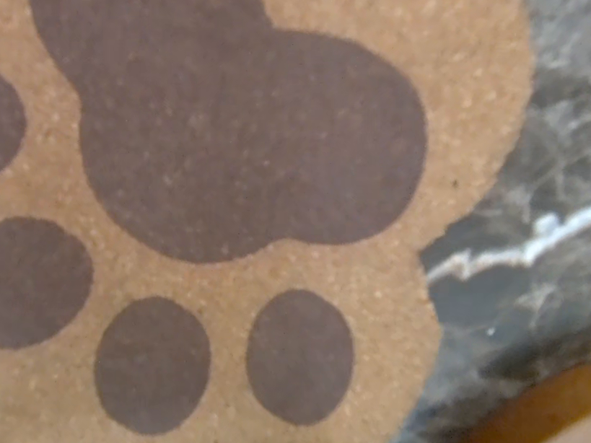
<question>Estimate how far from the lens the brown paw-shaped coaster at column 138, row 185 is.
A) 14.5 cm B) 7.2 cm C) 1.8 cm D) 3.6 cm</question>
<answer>B</answer>
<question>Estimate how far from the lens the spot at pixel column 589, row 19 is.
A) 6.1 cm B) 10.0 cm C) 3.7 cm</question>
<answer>B</answer>
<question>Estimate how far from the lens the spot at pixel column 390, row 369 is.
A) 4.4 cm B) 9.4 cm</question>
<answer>B</answer>
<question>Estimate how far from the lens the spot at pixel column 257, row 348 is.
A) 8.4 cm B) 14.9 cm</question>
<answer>A</answer>
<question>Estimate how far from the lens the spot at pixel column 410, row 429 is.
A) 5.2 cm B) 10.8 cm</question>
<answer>B</answer>
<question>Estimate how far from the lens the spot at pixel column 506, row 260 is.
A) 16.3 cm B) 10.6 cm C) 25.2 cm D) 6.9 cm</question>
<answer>B</answer>
